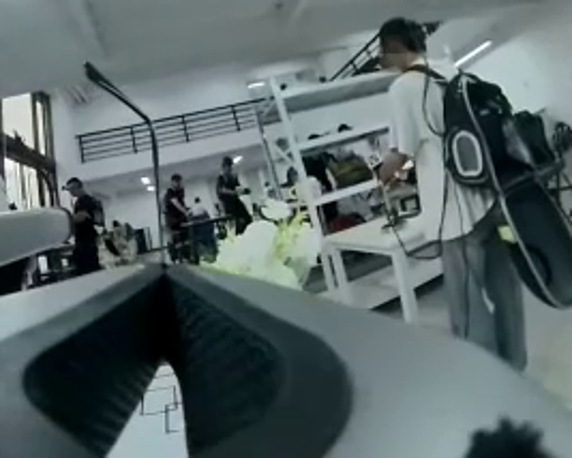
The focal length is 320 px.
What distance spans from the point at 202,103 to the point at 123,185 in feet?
5.693

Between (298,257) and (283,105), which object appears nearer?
(298,257)

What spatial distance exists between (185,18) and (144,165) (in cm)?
232.7

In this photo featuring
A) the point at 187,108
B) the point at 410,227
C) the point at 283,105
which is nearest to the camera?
the point at 410,227

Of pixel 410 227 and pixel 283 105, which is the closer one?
pixel 410 227

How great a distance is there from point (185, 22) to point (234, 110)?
6.944 ft

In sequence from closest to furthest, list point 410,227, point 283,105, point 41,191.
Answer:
point 410,227 → point 283,105 → point 41,191

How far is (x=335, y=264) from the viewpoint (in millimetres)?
2492

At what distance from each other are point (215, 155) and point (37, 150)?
2555mm

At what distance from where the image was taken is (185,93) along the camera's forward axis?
430.0 centimetres

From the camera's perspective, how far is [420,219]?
205.0 centimetres

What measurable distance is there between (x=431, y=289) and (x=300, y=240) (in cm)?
301.6

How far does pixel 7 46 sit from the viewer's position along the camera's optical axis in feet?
5.798

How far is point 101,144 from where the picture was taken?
3916mm

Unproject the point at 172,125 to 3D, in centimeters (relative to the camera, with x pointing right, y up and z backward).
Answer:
(-161.9, 146.6, -434.9)

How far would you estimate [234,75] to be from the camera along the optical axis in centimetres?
454.6

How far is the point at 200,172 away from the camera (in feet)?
14.666

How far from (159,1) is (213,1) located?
52.0 centimetres

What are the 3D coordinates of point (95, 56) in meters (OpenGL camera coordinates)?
(-1.737, 1.540, -2.323)

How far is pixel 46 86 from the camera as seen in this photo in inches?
87.45

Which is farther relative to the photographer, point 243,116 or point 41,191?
point 243,116

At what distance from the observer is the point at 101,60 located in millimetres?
2343

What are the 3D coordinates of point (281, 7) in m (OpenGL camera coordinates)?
(0.089, 2.191, -2.813)
